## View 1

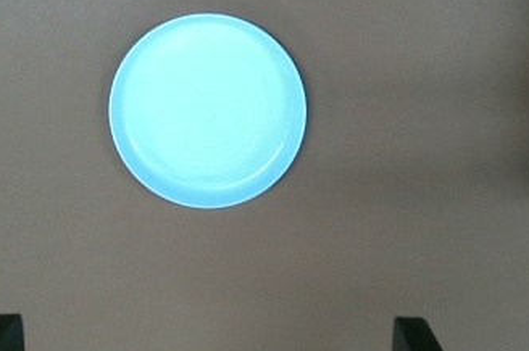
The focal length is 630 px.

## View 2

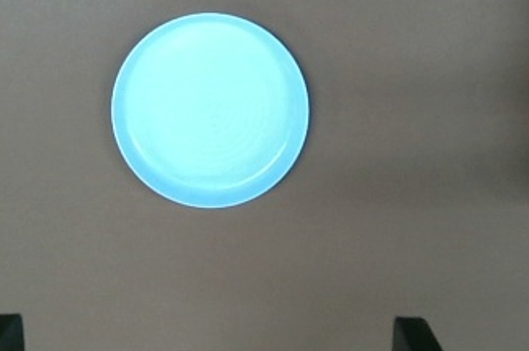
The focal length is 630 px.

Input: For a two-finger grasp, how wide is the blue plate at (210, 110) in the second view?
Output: 0.188 m
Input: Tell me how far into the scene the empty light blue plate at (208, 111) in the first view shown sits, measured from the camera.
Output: 0.605 m
